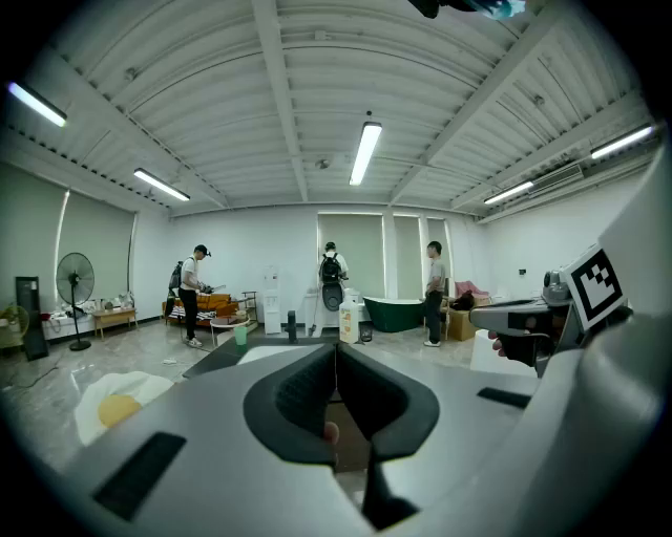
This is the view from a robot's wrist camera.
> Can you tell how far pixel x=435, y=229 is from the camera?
~12.9 feet
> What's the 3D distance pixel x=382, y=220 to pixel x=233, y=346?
~12.8 feet
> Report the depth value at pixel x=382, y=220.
~12.6 feet
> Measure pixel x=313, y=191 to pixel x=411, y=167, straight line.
~6.9 feet
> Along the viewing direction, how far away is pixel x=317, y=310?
~9.8 feet
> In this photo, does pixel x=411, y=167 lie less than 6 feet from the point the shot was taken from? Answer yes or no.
No
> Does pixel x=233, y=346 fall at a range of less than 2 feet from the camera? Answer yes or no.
No
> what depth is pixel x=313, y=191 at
~11.2 feet
